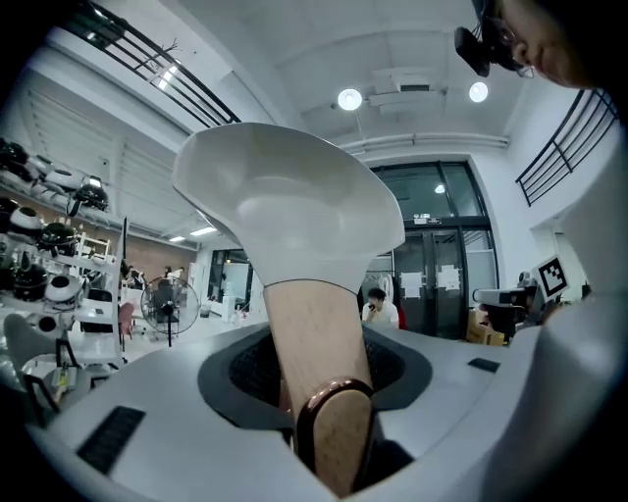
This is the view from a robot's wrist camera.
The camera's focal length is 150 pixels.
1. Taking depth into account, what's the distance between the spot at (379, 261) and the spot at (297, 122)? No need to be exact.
4.7 m
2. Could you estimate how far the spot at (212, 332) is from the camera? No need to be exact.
3.2 m
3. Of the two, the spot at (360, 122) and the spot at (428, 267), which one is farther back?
The spot at (360, 122)
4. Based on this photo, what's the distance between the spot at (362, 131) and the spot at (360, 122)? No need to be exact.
0.3 m
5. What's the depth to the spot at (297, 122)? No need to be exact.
3.7 m
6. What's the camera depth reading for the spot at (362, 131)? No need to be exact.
3.7 m
